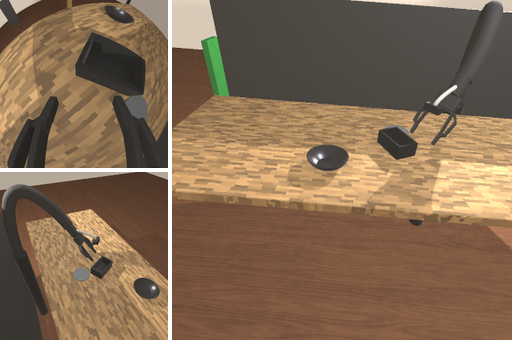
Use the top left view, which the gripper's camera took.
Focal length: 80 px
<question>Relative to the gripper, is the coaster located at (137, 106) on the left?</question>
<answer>no</answer>
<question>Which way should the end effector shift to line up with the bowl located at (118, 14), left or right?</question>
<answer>right</answer>
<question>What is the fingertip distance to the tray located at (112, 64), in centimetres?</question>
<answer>11.0 centimetres</answer>
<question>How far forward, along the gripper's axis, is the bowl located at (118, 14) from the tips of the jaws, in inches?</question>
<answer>10.9 inches</answer>
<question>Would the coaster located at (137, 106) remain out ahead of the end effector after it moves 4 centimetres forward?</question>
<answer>no</answer>
